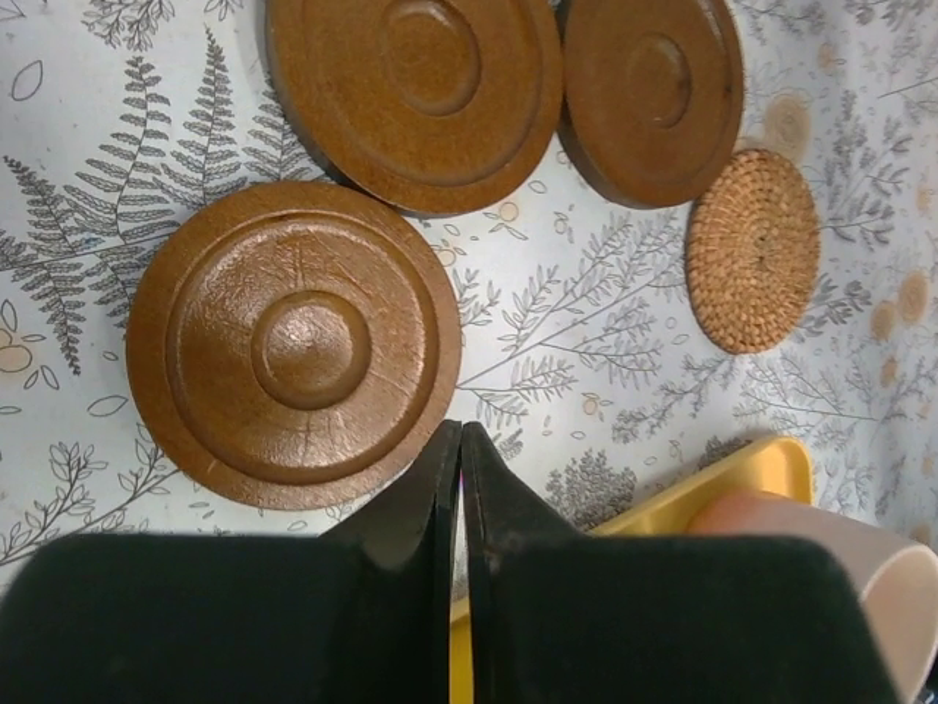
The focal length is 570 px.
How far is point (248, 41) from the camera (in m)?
0.177
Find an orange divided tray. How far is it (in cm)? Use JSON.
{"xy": [773, 465], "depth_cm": 33.3}
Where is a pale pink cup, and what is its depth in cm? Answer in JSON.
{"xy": [887, 556], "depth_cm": 23.3}
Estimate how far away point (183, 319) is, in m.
0.169
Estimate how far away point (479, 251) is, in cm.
22.6
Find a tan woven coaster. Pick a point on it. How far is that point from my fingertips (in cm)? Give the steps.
Where the fingertips would meet: at (458, 431), depth ≈ 14.9 cm
Tan woven coaster: at (754, 242), depth ≈ 29.8 cm
Forward = object depth - fingertip depth = 29.8 - 14.9 = 14.9 cm
Right of the fingertips ≈ 15.2 cm
Down from the fingertips ≈ -8.0 cm
Total distance = sqrt(forward^2 + right^2 + down^2) = sqrt(14.9^2 + 15.2^2 + (-8.0)^2) = 22.7 cm
